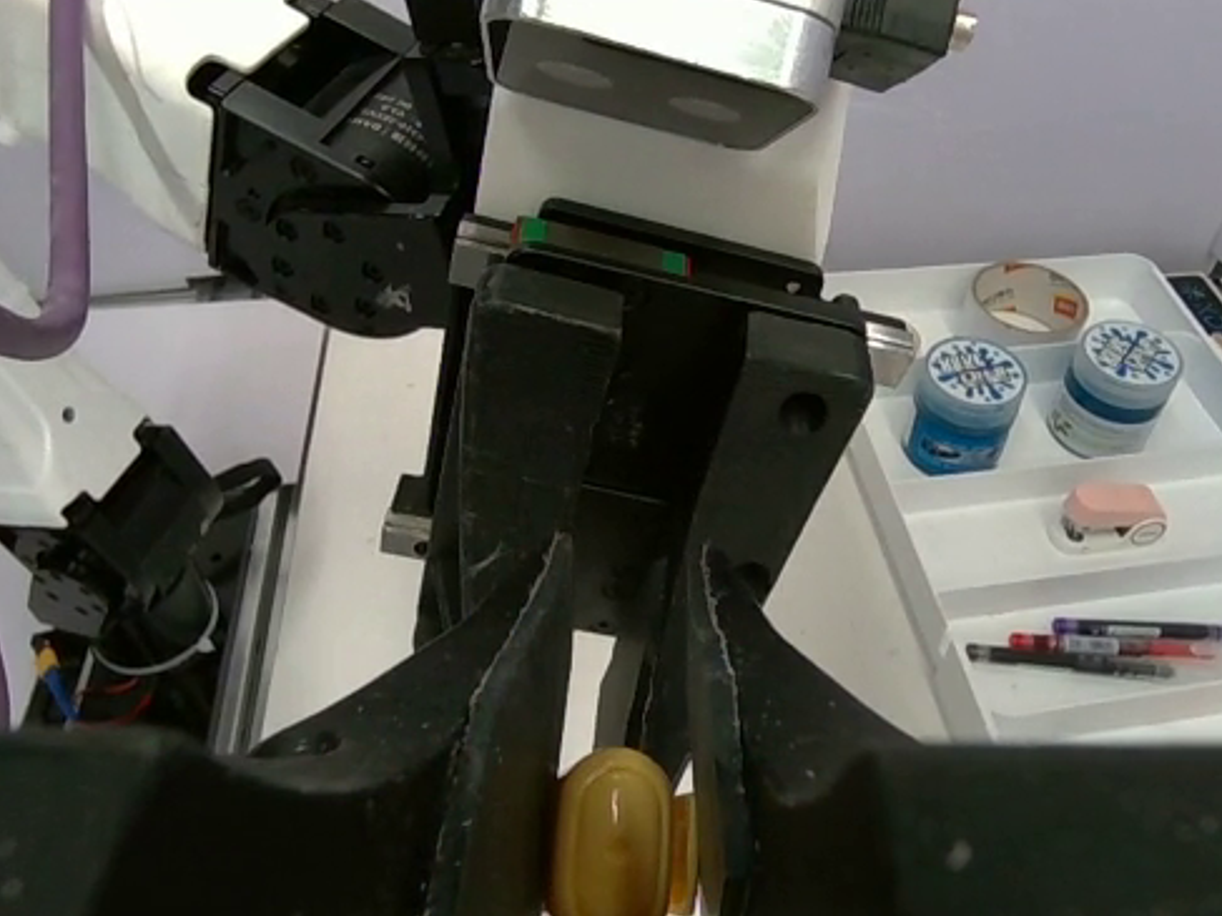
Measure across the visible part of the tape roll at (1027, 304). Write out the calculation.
Real span ≈ 7.8 cm
Edge pixels: (972, 302), (1087, 302)
Span in pixels = 1087 − 972 = 115 px
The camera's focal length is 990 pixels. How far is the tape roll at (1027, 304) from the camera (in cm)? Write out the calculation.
Depth = focal length × real span / span in pixels = 990 × 7.8 / 115 = 67.1 cm
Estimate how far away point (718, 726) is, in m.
0.090
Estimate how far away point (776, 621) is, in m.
0.541
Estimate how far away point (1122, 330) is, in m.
0.598
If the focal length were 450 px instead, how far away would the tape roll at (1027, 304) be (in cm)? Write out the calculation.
Depth = focal length × real span / span in pixels = 450 × 7.8 / 115 = 30.5 cm
